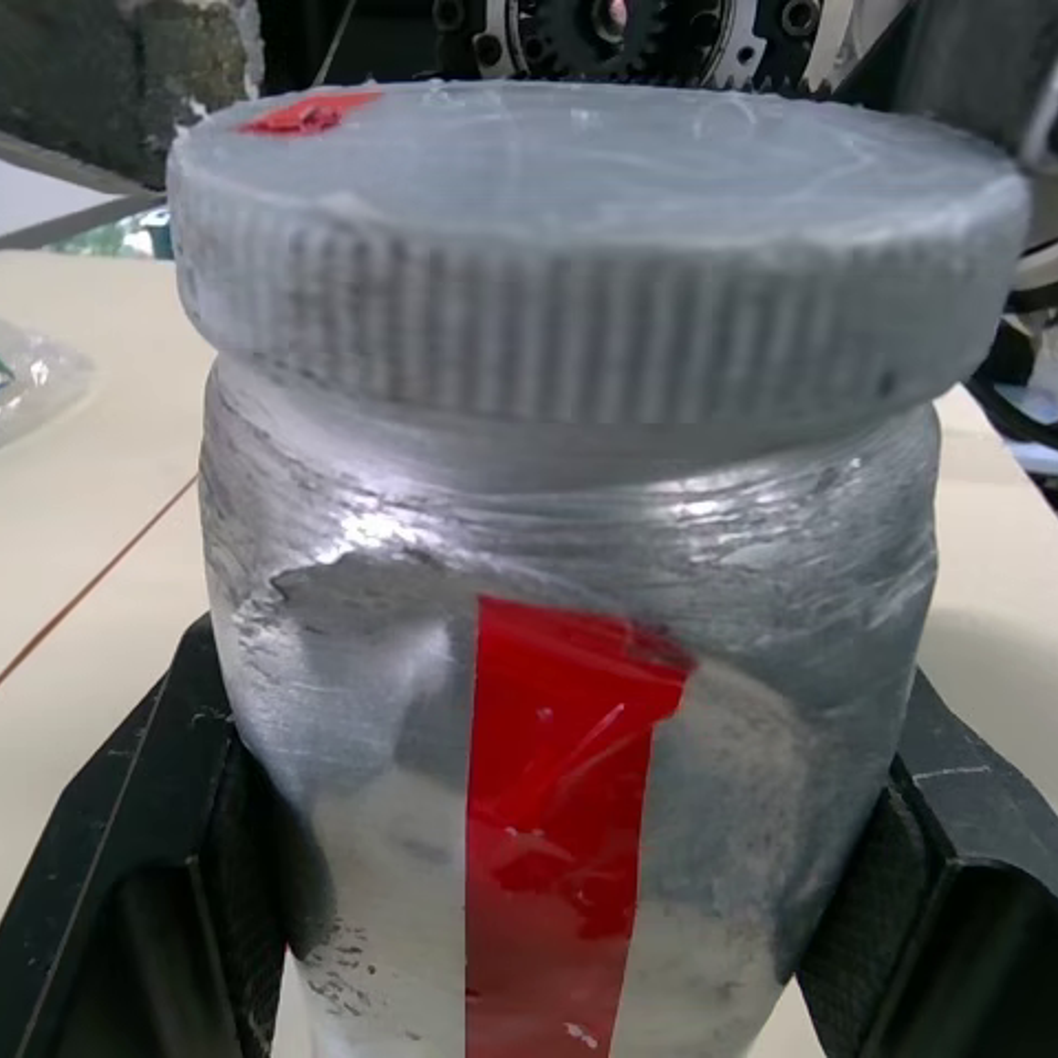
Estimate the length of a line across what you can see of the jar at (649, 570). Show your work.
Physical size ≈ 4.9 cm
Edge pixels: (208, 570), (933, 570)
Apparent size = 933 − 208 = 725 px
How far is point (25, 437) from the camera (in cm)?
39.4
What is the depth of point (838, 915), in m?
0.066
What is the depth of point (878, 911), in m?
0.061
